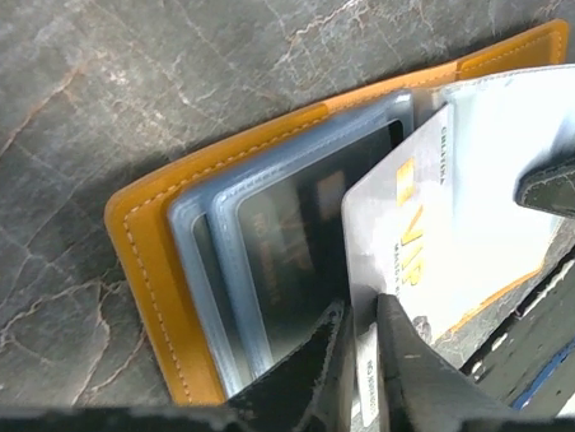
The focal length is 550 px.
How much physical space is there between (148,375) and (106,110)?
0.06 meters

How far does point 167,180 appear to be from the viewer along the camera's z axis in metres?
0.12

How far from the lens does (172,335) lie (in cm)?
12.9

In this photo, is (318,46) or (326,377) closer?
(326,377)

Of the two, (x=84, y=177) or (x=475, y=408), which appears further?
(x=84, y=177)

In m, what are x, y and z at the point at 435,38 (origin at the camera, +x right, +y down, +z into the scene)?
(0.041, -0.049, 0.150)

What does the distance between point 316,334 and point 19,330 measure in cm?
5.7

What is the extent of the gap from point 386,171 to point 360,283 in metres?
0.03

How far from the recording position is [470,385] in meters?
0.08

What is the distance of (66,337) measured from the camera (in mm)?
119

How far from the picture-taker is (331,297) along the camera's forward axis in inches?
5.84

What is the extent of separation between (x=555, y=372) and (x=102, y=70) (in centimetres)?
27.5

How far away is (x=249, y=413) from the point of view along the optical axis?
0.07 metres

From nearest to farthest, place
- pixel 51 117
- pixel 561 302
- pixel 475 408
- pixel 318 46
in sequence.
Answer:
pixel 475 408, pixel 51 117, pixel 318 46, pixel 561 302

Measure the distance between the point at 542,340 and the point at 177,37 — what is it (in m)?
0.24

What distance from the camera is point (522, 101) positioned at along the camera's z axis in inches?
6.12

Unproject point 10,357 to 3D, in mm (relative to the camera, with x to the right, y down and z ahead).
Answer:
(-53, 28, 114)

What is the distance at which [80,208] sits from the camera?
4.40 inches

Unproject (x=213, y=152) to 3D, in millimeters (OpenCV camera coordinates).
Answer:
(-15, -13, 121)

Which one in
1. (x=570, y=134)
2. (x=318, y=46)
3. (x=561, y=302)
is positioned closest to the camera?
(x=318, y=46)

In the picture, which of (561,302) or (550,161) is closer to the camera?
(550,161)

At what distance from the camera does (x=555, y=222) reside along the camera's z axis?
0.20 meters

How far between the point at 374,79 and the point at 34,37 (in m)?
0.08
